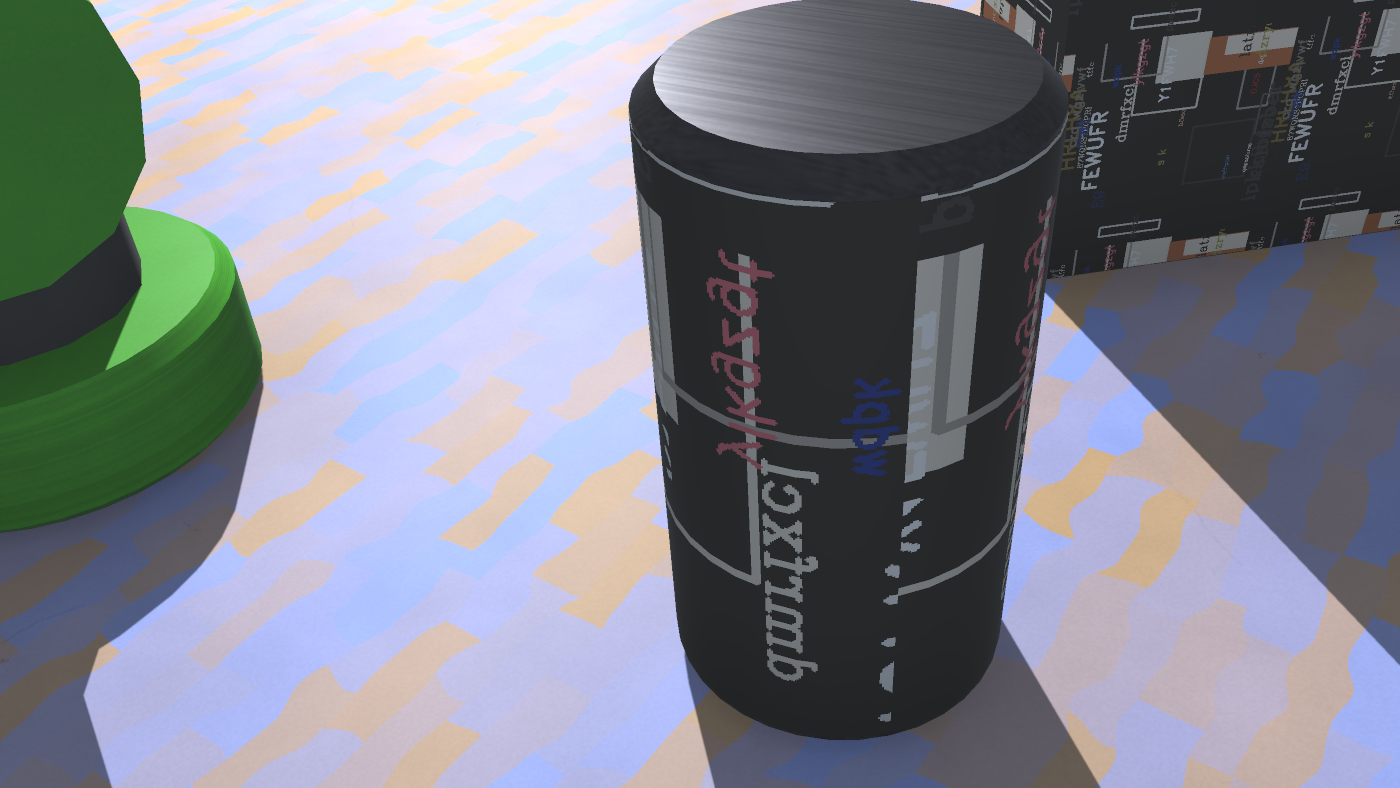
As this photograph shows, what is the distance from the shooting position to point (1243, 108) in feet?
1.11

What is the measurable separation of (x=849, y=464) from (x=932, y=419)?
14 millimetres

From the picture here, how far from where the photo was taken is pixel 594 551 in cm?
28.3

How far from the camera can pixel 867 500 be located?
0.20 meters

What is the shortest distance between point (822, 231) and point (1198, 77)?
20.8cm

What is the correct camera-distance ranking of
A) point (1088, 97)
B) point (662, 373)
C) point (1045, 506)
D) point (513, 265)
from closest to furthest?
1. point (662, 373)
2. point (1045, 506)
3. point (1088, 97)
4. point (513, 265)

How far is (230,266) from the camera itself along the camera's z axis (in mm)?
330

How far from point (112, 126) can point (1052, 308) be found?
0.24 meters

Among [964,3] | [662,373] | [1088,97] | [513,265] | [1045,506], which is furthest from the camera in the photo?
[964,3]

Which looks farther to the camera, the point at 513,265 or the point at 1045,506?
the point at 513,265

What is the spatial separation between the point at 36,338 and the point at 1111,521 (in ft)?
0.82

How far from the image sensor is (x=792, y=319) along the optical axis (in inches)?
7.02

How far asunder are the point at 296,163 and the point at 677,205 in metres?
0.31

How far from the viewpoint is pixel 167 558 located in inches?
11.37

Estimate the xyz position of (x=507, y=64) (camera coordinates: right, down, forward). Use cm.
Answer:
(-7.8, -13.4, 51.1)

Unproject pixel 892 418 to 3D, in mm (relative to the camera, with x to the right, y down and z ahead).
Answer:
(29, 4, 188)

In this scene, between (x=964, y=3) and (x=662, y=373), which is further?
(x=964, y=3)

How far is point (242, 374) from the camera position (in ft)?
1.07

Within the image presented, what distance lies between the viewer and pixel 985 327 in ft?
0.60

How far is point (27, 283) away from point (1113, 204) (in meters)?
0.27

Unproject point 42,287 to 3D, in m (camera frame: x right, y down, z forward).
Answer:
(-0.145, -0.023, 0.276)

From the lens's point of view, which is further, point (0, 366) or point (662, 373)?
point (0, 366)

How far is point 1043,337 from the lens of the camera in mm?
339
